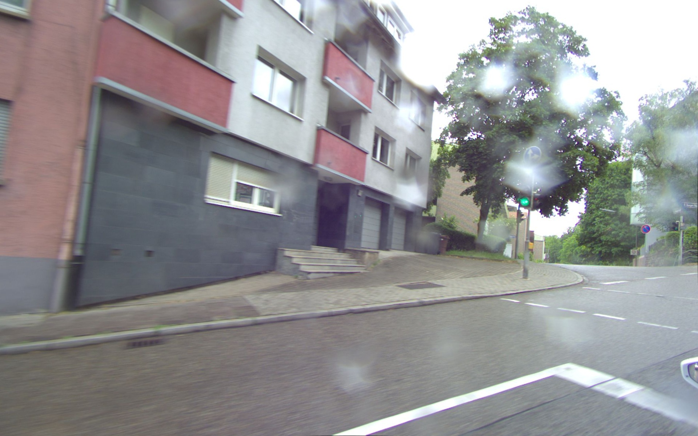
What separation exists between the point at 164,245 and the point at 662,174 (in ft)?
121

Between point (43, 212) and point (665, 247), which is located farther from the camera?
point (665, 247)

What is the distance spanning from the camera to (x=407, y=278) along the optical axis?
10344 millimetres

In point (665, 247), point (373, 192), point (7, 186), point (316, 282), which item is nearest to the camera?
point (7, 186)

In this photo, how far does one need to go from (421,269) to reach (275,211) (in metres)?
5.37

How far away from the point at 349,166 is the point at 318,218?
2446mm

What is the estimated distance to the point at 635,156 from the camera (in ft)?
117

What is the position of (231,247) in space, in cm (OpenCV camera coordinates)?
(-304, 66, 905)

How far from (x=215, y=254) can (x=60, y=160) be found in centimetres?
341

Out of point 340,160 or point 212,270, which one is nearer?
point 212,270

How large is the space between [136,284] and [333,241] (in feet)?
23.6

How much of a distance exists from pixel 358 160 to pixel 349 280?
4.95m

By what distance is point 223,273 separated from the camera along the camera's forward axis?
347 inches

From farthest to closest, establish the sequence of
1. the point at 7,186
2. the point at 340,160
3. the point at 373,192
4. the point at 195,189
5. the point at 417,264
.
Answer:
the point at 373,192 → the point at 417,264 → the point at 340,160 → the point at 195,189 → the point at 7,186

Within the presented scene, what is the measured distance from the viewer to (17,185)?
6.01 meters

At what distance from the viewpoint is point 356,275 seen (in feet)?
35.0

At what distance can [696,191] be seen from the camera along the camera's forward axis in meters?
28.4

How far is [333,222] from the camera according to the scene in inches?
527

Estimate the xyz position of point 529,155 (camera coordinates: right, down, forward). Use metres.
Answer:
(5.95, -2.09, 11.95)

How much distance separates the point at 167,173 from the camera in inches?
297

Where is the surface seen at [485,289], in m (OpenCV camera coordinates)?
(3.45, 1.70, 9.21)

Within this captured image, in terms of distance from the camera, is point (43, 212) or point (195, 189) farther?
point (195, 189)

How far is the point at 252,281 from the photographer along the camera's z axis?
8.94 metres
